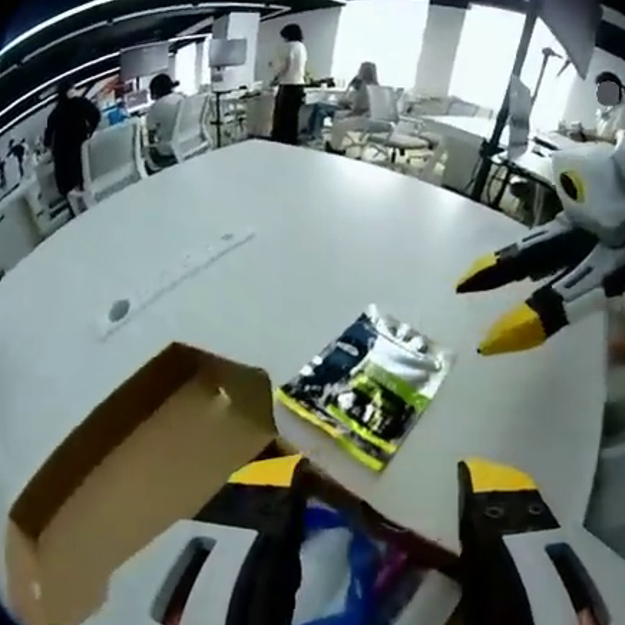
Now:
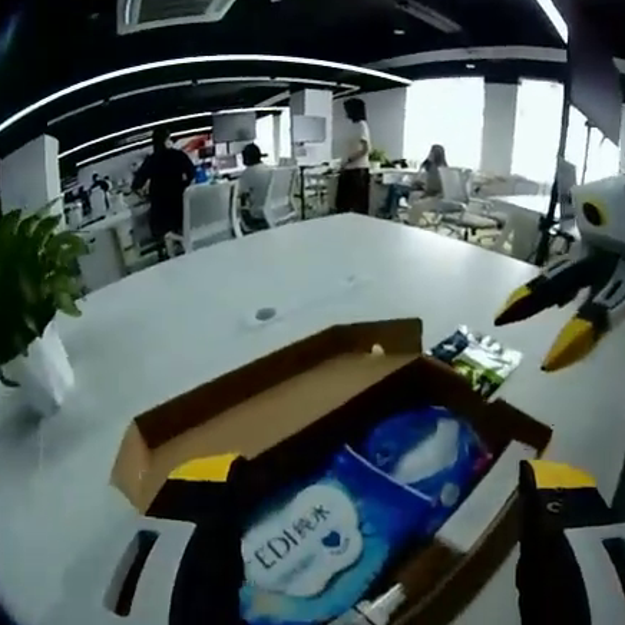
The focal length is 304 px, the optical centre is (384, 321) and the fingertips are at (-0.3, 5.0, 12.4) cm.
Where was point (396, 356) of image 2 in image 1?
[245, 420]
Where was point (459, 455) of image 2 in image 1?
[353, 581]
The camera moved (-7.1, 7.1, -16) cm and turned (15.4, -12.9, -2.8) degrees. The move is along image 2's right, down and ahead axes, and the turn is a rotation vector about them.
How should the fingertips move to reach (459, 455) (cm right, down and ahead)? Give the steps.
Match in image 1: (353, 581)
Lens distortion: too large to triangulate
Depth ≈ 24.5 cm
Right of the camera ≈ 6.6 cm
Down from the camera ≈ 11.8 cm
Offset = (right, down, depth) - fingertips = (6.6, 11.8, 24.5) - (-0.3, 5.0, 12.4) = (6.9, 6.8, 12.1) cm
Would closing now pinch that exact spot? no
